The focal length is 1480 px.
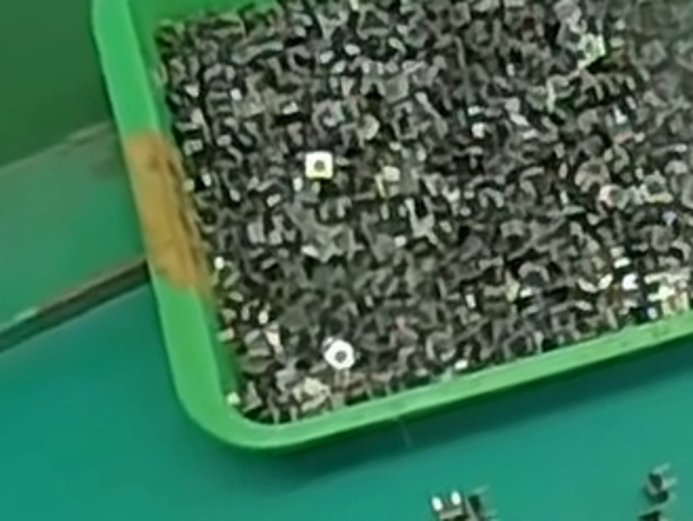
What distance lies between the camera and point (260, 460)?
360 mm

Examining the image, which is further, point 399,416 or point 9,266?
point 9,266

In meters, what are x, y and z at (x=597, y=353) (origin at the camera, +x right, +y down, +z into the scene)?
(0.061, 0.022, 0.355)

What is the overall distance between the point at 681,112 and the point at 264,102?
0.11 metres

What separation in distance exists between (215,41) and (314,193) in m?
0.07

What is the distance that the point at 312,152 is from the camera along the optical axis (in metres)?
0.39

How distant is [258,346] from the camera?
376 millimetres

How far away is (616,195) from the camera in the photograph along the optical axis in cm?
37.7

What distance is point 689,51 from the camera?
0.41m

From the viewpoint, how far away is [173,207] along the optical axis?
391mm

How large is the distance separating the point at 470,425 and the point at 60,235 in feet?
0.44

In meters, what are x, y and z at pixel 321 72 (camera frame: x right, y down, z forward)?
(-0.006, -0.050, 0.411)

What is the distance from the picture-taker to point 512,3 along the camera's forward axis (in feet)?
1.37

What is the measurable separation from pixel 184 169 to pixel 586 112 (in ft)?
0.36

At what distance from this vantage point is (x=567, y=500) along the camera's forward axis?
0.35 metres

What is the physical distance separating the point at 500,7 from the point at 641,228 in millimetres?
82

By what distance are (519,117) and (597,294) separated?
0.06 metres

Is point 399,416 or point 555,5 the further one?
point 555,5

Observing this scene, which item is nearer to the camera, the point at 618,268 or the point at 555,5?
the point at 618,268

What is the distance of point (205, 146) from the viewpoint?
412 millimetres

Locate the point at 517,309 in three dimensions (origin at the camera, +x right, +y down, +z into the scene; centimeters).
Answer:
(4.2, 1.2, 36.5)
